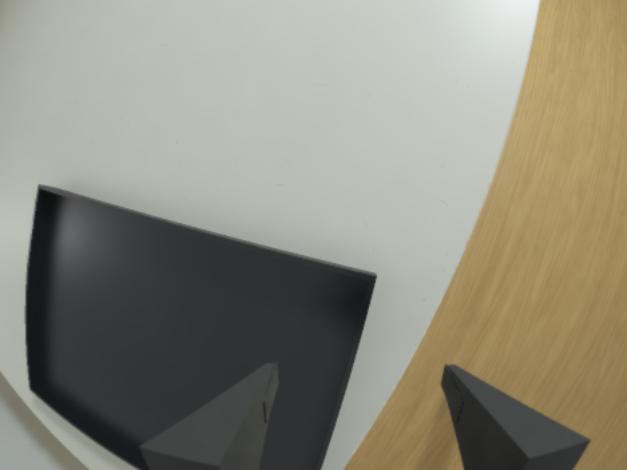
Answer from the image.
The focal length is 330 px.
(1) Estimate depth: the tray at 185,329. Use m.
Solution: ~0.222 metres
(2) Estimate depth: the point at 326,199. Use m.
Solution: ~0.210 metres
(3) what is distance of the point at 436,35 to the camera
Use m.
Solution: ~0.199 metres
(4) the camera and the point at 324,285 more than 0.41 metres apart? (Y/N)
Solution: N
